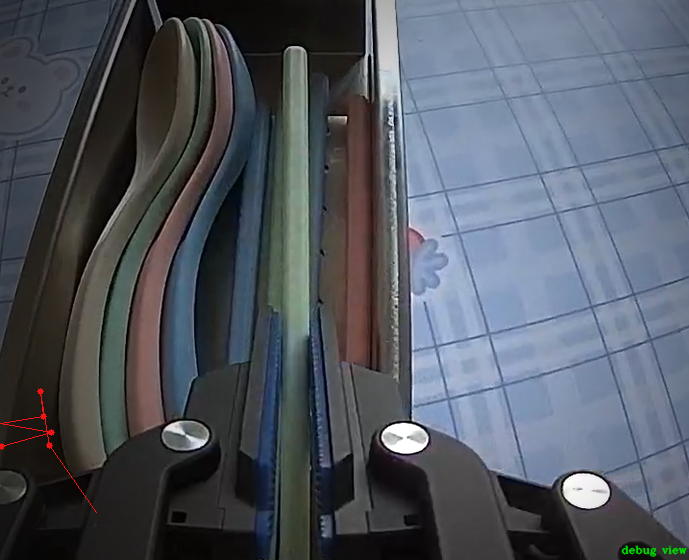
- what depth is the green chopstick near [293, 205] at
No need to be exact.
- Looks like 146 mm.
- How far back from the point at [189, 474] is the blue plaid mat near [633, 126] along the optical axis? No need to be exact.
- Roughly 122 mm farther from the camera.
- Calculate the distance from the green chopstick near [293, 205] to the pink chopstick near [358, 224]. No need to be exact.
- ~17 mm
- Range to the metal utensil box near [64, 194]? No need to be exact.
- 144 mm from the camera.
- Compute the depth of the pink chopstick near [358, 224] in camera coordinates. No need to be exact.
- Close to 150 mm.
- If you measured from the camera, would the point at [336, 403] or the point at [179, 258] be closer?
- The point at [336, 403] is in front.
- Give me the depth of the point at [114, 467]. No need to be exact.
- It's 75 mm away.
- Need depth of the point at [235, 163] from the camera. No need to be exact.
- Approximately 171 mm.
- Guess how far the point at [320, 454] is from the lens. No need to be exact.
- Roughly 85 mm.
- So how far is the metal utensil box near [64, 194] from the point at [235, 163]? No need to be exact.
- Around 52 mm.
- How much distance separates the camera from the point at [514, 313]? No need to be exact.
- 173 mm from the camera.
